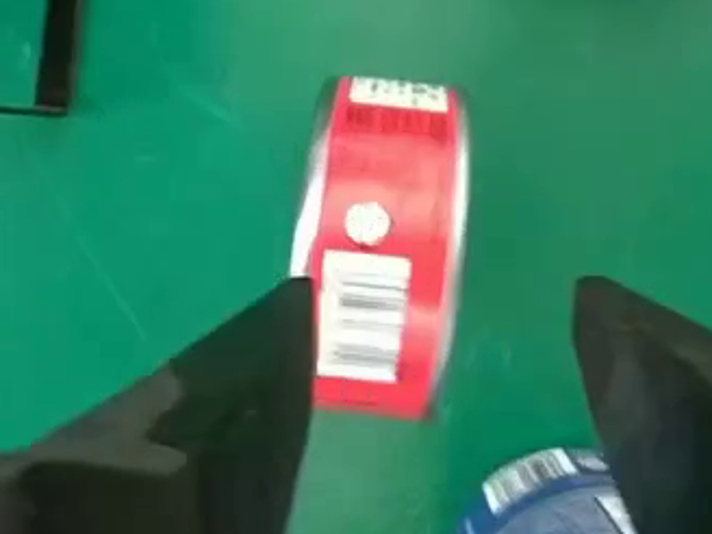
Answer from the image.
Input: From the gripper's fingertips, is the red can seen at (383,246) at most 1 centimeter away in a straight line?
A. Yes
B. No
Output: B. No
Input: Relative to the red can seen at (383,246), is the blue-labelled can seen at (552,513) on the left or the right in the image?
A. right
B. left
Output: A. right
